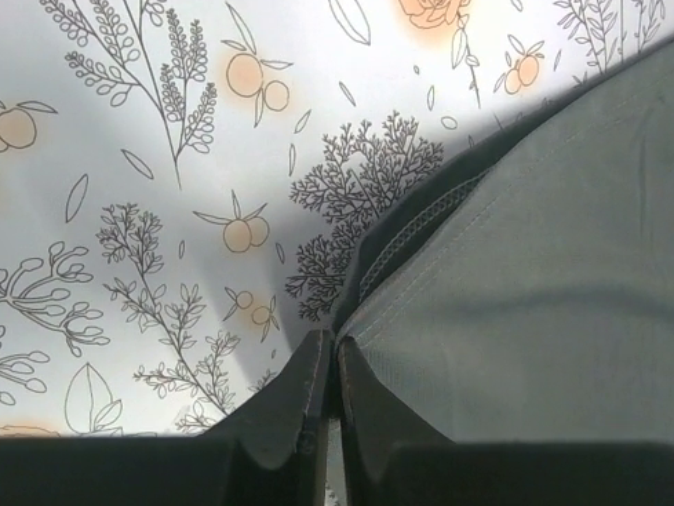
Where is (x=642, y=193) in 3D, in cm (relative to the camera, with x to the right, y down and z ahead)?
(14.5, -2.8, 25.7)

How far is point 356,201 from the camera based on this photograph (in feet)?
0.607

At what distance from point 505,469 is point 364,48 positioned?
0.155 m

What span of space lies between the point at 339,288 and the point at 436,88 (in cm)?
7.6

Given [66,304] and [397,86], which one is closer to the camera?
[66,304]

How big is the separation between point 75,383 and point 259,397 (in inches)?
3.73

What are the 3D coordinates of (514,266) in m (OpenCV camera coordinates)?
(0.078, 0.006, 0.239)

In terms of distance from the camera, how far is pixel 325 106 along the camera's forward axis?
168mm

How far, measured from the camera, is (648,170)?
252 mm

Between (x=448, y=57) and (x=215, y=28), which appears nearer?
(x=215, y=28)

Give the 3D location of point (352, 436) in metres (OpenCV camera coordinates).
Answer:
(0.002, 0.027, 0.078)

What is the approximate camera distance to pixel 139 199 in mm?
153

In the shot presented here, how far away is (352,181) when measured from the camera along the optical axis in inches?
7.15

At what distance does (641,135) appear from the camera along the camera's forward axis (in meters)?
0.242

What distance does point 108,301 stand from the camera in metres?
0.158

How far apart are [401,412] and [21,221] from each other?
0.370ft

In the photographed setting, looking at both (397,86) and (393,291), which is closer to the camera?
(397,86)

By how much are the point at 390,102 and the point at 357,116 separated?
0.013 m

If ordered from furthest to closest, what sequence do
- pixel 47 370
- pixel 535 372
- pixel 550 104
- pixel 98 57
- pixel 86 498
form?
1. pixel 535 372
2. pixel 550 104
3. pixel 47 370
4. pixel 98 57
5. pixel 86 498

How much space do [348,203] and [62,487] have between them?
15.7cm

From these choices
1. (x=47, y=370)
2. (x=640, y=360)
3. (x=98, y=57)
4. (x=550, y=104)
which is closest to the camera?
(x=98, y=57)

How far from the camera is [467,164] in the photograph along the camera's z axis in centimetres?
20.1

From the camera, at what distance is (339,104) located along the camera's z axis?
0.557 ft
